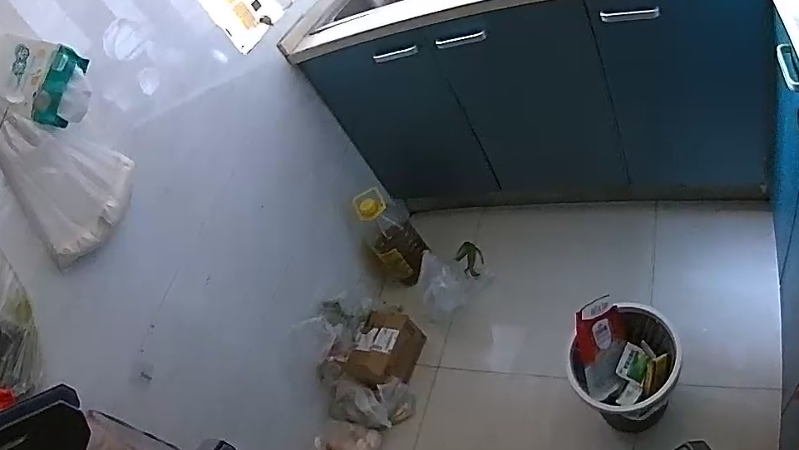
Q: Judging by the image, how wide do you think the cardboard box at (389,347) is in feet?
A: 0.6 ft
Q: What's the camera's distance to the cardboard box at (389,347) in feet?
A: 4.7 ft
